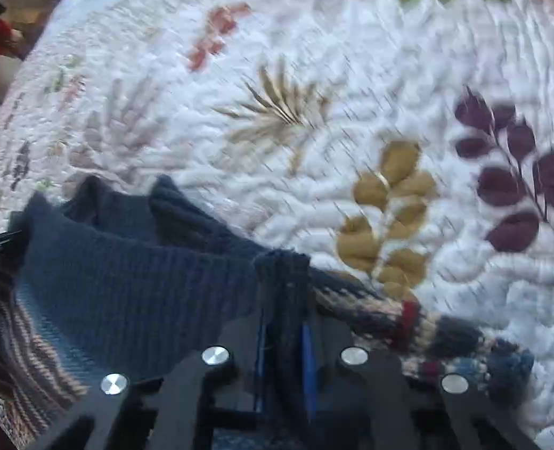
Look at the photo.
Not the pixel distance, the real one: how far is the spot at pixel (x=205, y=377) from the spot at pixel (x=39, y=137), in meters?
0.502
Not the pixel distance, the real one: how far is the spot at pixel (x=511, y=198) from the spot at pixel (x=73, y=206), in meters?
0.316
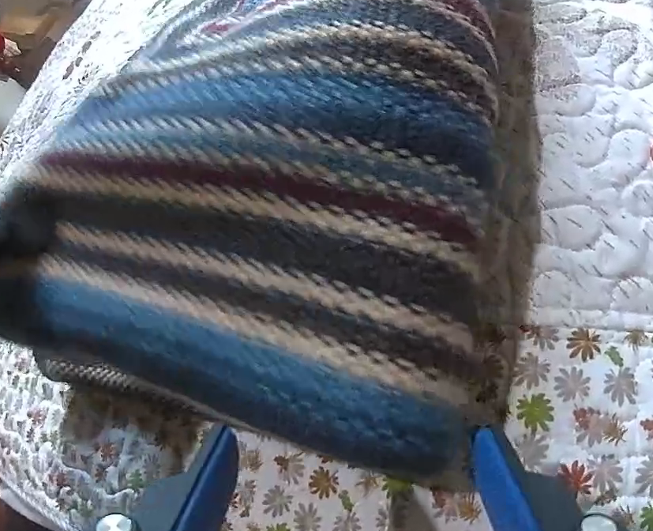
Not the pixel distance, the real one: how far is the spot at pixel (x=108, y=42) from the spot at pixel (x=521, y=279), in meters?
0.636
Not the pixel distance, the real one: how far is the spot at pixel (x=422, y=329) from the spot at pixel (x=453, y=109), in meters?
0.073
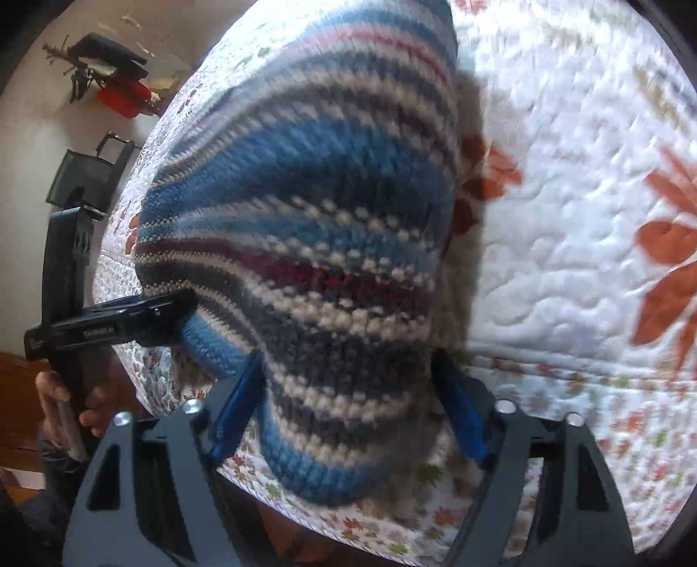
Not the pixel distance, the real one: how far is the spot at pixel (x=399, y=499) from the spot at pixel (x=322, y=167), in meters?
0.158
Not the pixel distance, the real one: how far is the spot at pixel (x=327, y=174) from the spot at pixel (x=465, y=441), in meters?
0.091
